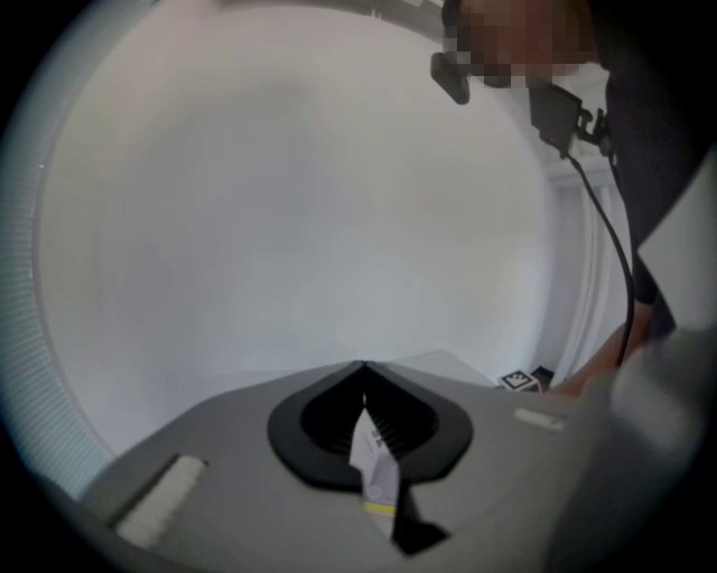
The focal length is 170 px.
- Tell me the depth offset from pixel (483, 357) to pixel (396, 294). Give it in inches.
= -7.6
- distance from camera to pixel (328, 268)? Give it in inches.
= 18.0
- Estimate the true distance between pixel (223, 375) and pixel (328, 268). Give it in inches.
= 19.3
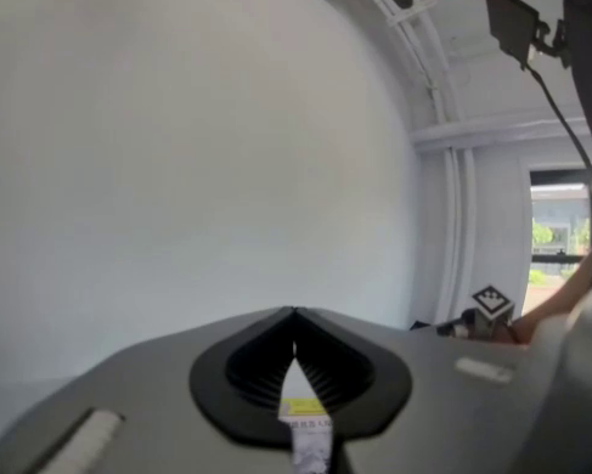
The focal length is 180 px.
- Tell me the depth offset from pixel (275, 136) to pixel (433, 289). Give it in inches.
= 37.3
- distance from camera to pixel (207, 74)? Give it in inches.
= 12.8
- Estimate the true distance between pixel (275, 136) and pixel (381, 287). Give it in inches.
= 35.8
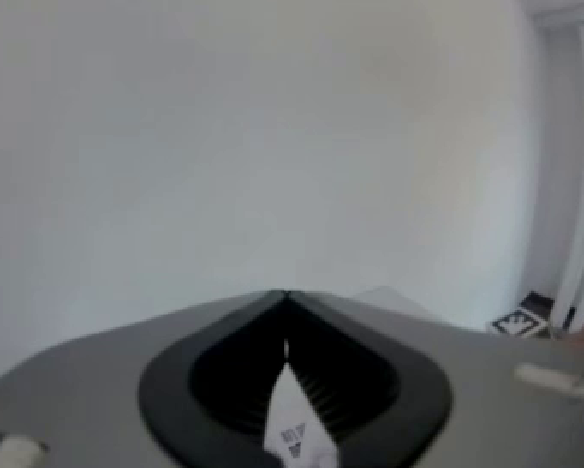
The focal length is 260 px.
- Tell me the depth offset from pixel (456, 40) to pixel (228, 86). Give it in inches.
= -6.1
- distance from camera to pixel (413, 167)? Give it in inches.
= 23.2
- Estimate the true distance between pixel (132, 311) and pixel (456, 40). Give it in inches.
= 40.2
